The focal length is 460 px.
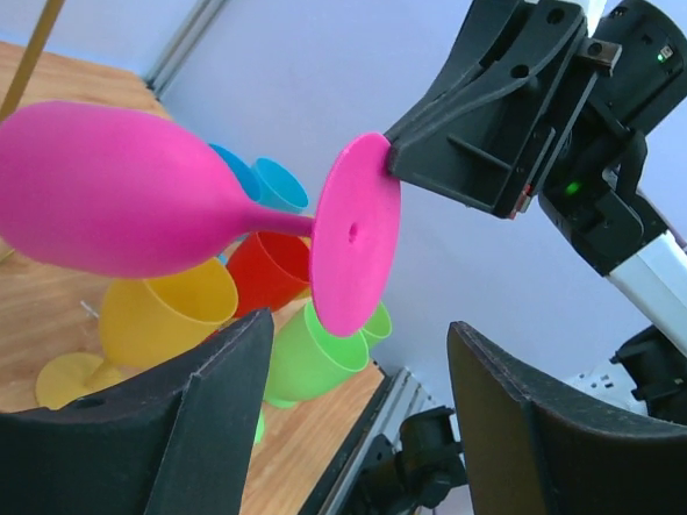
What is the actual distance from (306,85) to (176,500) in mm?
807

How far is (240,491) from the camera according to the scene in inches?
4.64

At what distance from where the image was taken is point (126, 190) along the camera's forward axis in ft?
0.590

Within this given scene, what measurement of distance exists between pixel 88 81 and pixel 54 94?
0.308 ft

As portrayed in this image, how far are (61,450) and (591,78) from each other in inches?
9.85

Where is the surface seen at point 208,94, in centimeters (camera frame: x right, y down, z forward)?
(-25.5, -30.8, 87.5)

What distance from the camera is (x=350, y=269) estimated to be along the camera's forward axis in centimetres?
16.7

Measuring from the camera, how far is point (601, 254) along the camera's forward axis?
317 millimetres

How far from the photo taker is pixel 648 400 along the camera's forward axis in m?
0.416

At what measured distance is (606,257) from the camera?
12.67 inches

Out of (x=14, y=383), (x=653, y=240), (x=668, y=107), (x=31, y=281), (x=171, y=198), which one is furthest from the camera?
(x=31, y=281)

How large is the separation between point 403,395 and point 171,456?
2.452 feet

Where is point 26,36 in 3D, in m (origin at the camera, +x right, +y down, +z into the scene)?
(-0.444, -0.309, 0.654)

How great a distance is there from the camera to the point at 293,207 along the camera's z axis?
54.7cm

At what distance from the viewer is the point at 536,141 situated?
0.218 meters

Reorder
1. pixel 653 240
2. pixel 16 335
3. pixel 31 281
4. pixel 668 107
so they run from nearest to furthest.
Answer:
pixel 668 107
pixel 653 240
pixel 16 335
pixel 31 281

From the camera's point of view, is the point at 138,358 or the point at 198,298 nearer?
the point at 138,358

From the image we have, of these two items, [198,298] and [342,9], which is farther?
[342,9]

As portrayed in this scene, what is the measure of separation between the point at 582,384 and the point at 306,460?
324 millimetres

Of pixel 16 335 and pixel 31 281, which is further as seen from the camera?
pixel 31 281

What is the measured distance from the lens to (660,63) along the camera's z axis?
261mm

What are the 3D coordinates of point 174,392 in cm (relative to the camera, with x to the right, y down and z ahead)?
(-3.0, 2.4, 8.1)

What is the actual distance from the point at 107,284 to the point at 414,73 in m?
0.551
